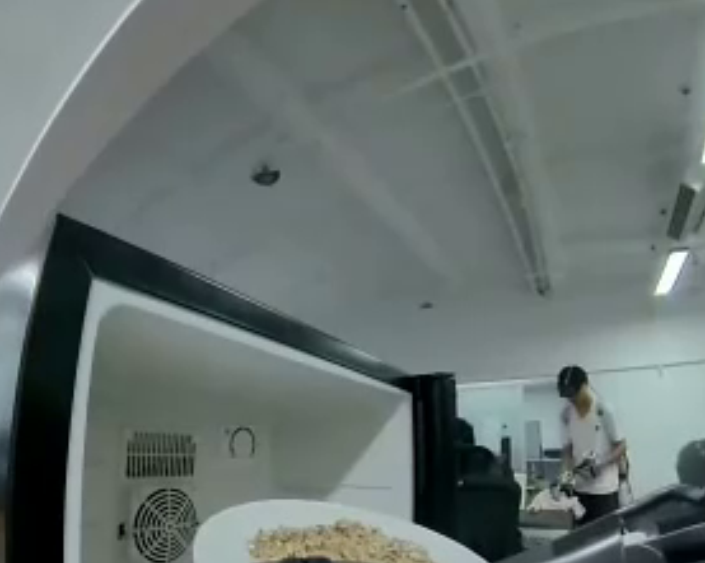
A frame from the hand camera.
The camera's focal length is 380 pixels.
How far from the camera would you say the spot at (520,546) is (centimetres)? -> 130.1 cm
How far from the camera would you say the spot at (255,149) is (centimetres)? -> 287.0 cm
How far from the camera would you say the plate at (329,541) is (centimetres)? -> 15.7 cm
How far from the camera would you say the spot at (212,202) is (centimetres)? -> 329.6 cm
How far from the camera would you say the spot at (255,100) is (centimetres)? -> 251.7 cm
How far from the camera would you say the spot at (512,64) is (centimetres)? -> 227.5 cm
